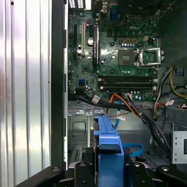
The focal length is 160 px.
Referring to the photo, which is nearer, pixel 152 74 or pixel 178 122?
pixel 178 122

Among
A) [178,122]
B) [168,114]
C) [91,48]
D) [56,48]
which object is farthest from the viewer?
[91,48]

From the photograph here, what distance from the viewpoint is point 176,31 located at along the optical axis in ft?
1.121

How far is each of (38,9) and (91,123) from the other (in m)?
0.354

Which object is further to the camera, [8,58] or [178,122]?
[8,58]

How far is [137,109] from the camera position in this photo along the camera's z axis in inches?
14.50

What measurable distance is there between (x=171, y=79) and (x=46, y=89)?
1.115 ft

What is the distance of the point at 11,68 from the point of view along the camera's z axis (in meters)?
0.436

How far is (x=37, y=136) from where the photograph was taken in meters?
0.435

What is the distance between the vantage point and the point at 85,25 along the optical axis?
16.26 inches

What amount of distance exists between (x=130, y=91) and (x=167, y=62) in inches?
4.63

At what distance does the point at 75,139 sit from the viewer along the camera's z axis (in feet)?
1.417

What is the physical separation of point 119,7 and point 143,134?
338 mm

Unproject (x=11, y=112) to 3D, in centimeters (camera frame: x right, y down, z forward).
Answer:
(-23.0, 5.3, 43.5)

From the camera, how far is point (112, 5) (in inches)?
15.54

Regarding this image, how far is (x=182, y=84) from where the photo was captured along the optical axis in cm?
43.5

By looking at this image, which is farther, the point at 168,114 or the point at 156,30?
the point at 156,30

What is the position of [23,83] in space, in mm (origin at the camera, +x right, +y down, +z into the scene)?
(-195, -28, 436)

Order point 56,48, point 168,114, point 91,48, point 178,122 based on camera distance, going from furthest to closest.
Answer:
point 91,48
point 168,114
point 178,122
point 56,48

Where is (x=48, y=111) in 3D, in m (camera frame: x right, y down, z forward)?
(-0.126, 0.050, 0.435)

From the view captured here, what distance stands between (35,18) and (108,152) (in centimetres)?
44.0

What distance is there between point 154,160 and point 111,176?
12.65 inches

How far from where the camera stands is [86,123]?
431mm
